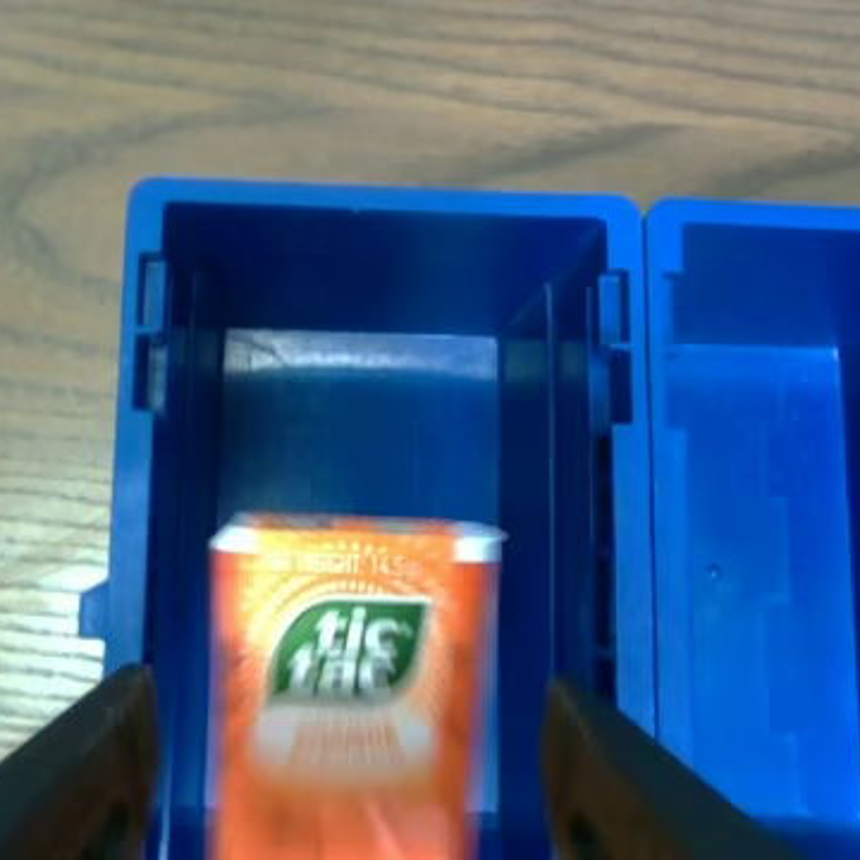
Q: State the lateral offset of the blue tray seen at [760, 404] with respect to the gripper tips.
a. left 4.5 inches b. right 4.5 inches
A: b
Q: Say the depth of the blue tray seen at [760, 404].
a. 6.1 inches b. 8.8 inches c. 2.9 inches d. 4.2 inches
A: b
